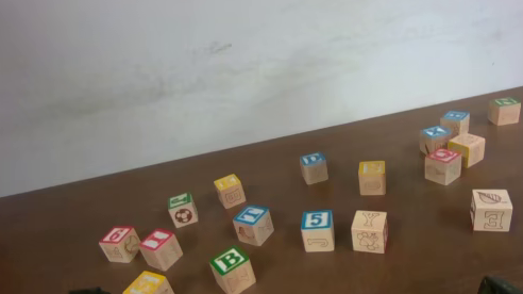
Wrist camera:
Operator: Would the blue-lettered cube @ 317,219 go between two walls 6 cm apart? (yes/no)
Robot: Yes
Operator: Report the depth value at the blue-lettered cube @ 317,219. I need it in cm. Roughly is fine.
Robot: Approx. 35 cm
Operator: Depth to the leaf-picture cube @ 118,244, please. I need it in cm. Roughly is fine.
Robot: Approx. 39 cm
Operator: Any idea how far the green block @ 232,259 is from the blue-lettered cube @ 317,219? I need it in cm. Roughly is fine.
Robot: Approx. 9 cm
